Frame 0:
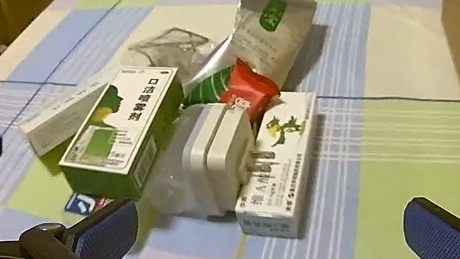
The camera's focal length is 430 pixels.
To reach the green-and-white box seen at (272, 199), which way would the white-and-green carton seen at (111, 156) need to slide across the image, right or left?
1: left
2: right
2
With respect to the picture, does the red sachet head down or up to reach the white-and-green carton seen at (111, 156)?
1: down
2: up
1
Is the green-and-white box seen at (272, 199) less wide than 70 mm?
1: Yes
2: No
1
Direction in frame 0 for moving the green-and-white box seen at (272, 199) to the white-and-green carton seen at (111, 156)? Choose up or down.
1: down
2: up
2
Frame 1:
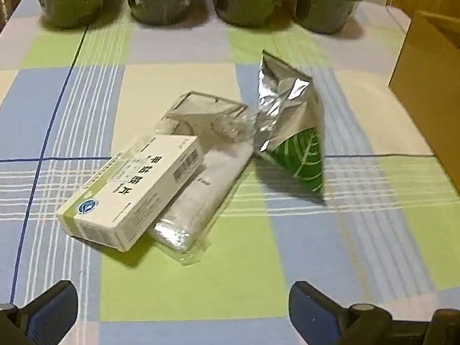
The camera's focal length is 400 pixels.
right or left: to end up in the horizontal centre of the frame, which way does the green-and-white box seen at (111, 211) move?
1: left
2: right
2
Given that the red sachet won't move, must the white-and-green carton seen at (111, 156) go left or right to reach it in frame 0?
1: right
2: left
1
